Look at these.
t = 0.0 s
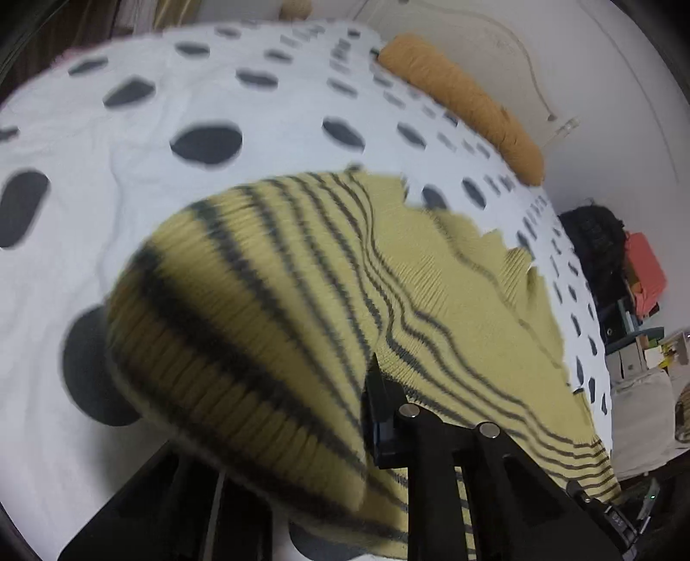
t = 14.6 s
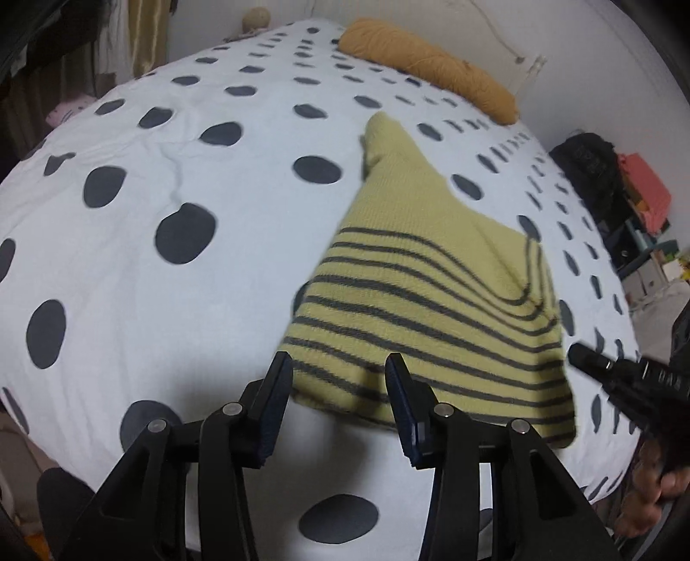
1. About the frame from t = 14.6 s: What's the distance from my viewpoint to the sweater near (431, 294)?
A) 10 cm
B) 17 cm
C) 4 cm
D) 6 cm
B
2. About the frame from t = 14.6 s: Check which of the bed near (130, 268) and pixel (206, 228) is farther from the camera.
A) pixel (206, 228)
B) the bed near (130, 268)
A
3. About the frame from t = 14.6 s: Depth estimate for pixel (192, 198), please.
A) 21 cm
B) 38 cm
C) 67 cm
A
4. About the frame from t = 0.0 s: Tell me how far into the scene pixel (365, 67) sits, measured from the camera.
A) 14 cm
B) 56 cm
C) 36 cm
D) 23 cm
B
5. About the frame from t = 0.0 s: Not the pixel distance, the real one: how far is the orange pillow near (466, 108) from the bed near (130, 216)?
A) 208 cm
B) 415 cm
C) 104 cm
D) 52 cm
C
